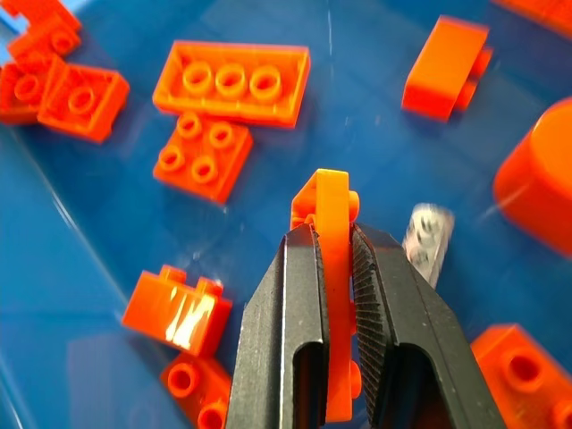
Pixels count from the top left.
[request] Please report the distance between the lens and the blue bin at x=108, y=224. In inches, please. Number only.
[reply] 5.9
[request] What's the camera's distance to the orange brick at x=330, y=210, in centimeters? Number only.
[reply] 10.0
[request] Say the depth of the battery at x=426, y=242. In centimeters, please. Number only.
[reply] 11.0
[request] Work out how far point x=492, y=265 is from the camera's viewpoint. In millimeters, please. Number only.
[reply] 121
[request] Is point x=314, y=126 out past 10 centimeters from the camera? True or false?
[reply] True
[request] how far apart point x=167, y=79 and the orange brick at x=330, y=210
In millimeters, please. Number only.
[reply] 100
